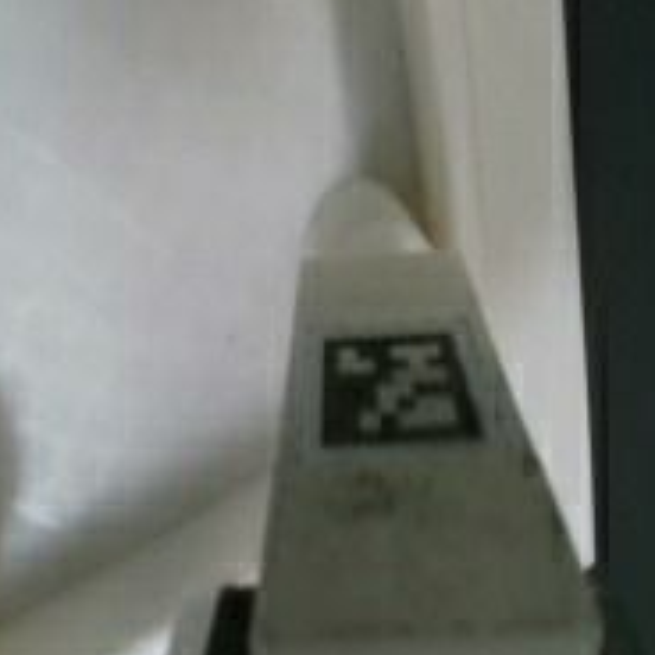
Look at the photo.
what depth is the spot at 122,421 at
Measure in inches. 5.5 inches
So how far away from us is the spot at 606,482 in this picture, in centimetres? 16.6 centimetres
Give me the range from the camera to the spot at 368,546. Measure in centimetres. 6.0 centimetres
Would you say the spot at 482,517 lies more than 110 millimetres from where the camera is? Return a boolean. false
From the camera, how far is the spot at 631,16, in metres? 0.141 metres
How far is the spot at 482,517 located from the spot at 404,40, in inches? 3.3 inches
